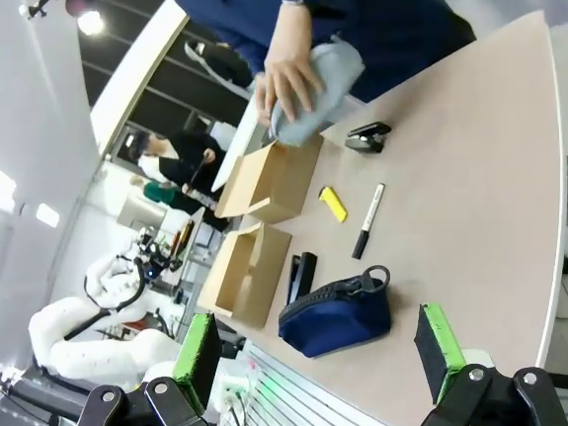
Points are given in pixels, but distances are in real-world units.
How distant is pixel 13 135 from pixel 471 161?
3.116 metres

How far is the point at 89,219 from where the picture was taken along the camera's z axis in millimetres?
5056

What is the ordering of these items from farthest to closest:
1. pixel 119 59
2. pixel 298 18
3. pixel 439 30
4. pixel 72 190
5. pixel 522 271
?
pixel 119 59, pixel 72 190, pixel 439 30, pixel 298 18, pixel 522 271

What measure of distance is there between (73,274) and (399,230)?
5583 millimetres

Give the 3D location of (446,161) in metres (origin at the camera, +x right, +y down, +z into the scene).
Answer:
(0.234, -0.076, 0.478)

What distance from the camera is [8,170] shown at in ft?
7.889

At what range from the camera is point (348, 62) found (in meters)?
0.531

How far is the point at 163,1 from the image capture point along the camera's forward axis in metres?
5.379

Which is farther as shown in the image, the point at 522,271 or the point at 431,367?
the point at 522,271

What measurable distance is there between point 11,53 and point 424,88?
100.56 inches

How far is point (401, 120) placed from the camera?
0.636 metres

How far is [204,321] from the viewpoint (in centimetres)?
13.3

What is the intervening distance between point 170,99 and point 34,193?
328.9 centimetres

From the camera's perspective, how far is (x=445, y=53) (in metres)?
0.697

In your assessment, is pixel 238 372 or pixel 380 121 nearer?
pixel 380 121

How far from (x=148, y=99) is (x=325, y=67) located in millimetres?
5952

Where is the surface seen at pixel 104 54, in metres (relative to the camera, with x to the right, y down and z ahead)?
(-2.966, -2.617, 5.022)

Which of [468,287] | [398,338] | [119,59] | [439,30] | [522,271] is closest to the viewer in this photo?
[522,271]

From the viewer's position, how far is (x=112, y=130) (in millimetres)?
5235

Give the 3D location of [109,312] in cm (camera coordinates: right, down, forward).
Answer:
(-62.4, 34.8, 114.0)

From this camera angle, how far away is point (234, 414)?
98.6 centimetres

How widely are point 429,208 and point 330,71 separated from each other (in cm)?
26.0
